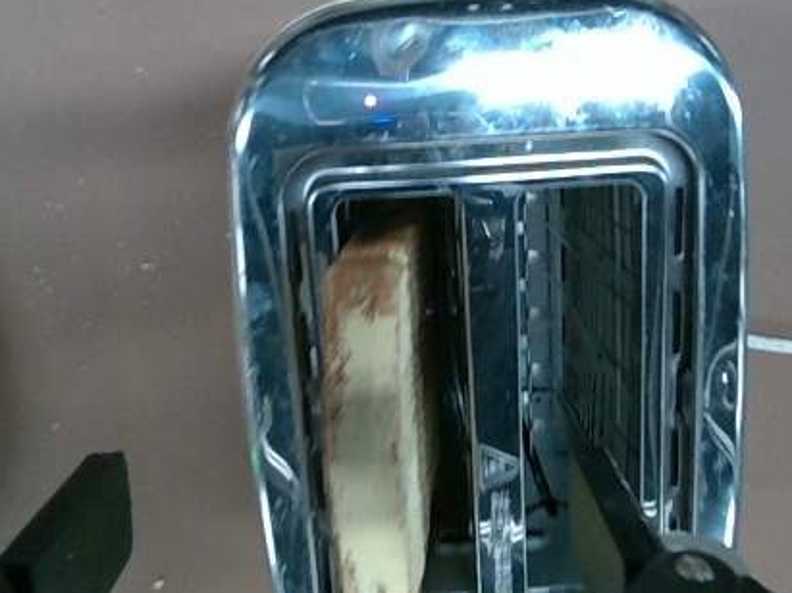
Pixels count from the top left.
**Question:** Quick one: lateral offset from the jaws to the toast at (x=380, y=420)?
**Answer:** 0.6 cm to the right

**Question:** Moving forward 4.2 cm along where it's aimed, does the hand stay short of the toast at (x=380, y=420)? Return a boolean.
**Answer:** false

